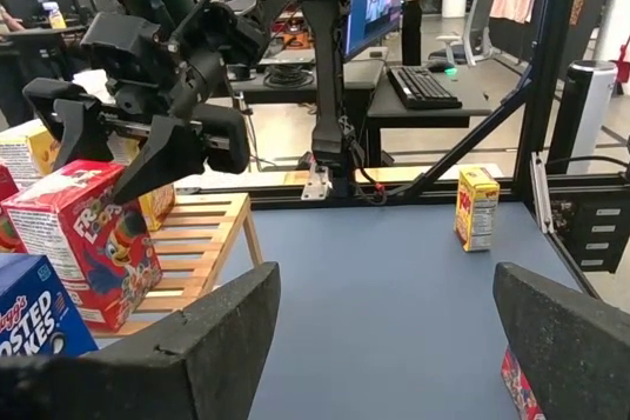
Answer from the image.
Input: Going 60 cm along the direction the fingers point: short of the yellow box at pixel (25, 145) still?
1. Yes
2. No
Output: 2
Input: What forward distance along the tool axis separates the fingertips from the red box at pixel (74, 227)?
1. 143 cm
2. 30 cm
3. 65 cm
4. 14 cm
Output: 4
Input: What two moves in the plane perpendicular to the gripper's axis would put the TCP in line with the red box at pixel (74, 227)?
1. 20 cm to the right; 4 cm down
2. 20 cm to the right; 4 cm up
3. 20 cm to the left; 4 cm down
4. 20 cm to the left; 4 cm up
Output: 3
